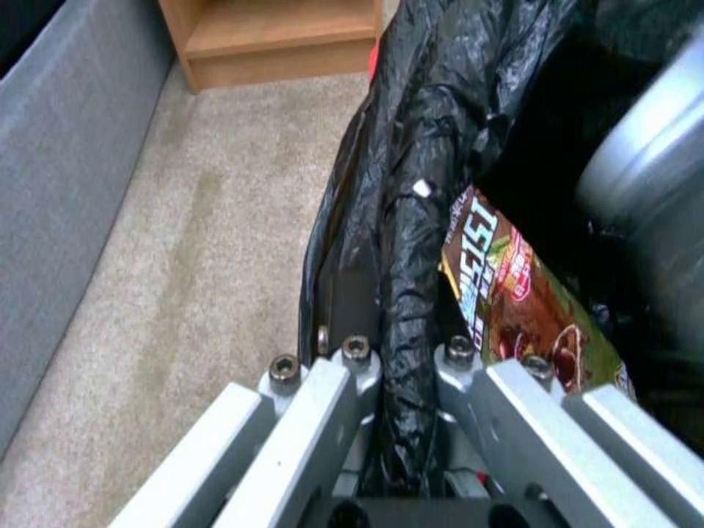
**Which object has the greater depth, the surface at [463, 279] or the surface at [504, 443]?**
the surface at [463, 279]

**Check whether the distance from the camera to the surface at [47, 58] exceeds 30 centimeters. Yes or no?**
yes

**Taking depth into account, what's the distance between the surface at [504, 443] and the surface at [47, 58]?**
64.9 centimeters

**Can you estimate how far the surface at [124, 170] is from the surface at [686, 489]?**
70.8 centimeters

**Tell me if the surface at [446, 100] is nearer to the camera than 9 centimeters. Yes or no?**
no

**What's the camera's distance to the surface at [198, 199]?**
58.2 centimeters

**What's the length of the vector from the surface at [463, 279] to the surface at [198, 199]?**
52.3 centimeters

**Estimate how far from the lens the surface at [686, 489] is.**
6.1 centimeters

